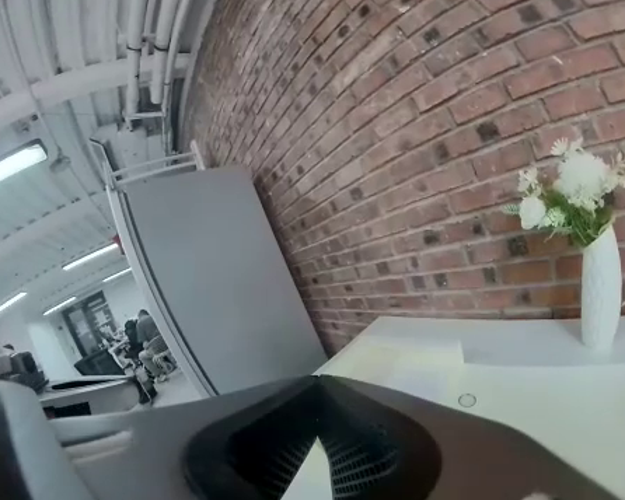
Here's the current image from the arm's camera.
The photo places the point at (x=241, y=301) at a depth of 781 mm.
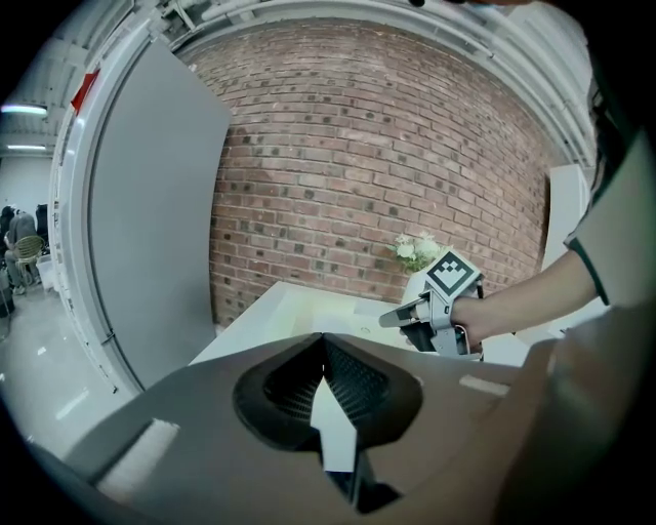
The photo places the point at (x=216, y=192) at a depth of 638 mm.
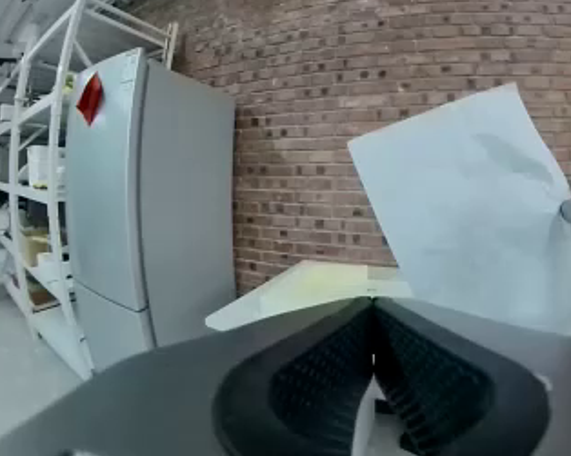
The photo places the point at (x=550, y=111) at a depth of 661 mm.
